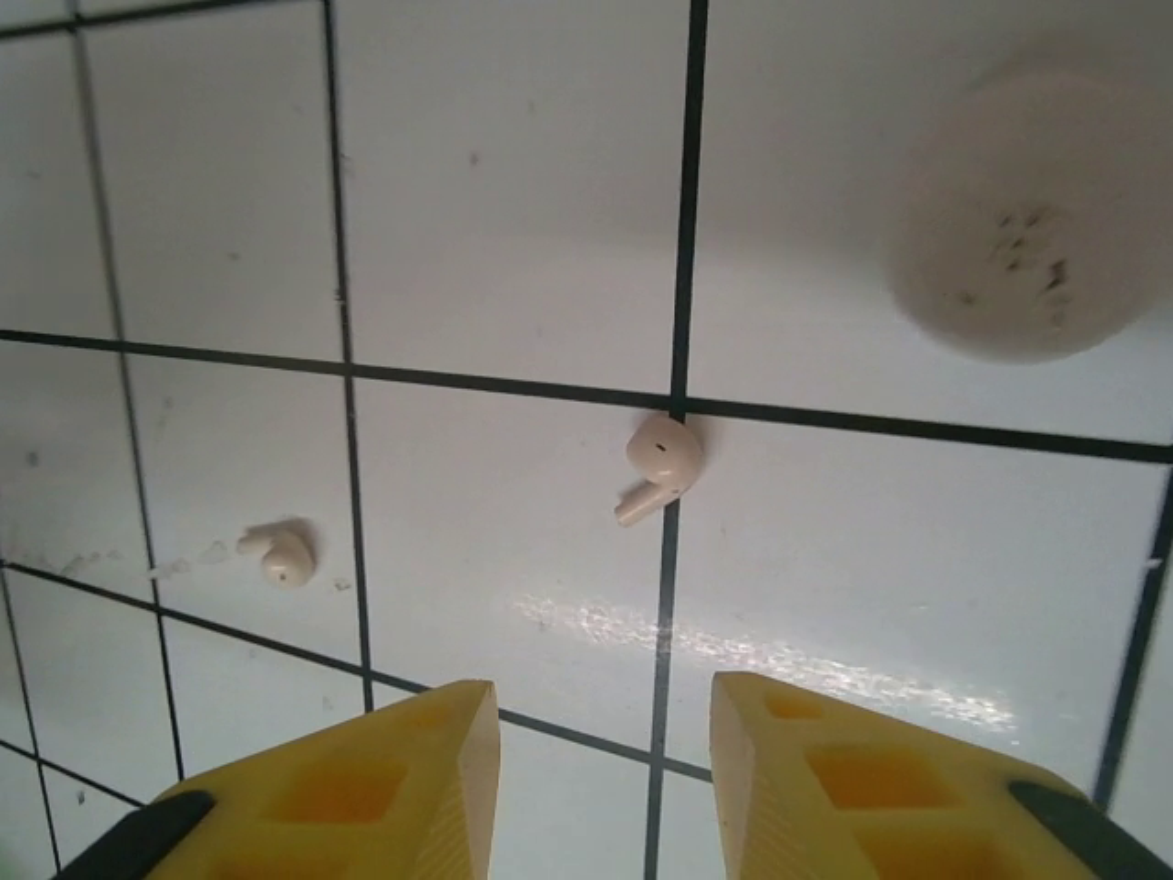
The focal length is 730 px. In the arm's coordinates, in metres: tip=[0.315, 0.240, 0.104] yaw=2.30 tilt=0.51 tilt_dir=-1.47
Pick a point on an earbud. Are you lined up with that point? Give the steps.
Earbud: at (666, 453)
Going straight down, the gripper lands at: (751, 529)
Error right in the picture ≈ -0.018 m
Error up in the picture ≈ 0.019 m
Picture right, in the arm's axes = (cos(yaw), sin(yaw)) = (cos(2.30), sin(2.30)) = (-0.666, 0.746)
Picture up, in the arm's axes = (-sin(yaw), cos(yaw)) = (-0.746, -0.666)
Move = error right × picture right + error up × picture up = -0.018 × (-0.666, 0.746) + 0.019 × (-0.746, -0.666) = (-0.002, -0.026) m
New position = tip + move = (0.315, 0.240) + (-0.002, -0.026) = (0.313, 0.214) m
Length of the move = √((-0.002)² + (-0.026)²) = 0.026 m
Lined up (within 0.02 m)? 0.026 ≥ 0.02, so no
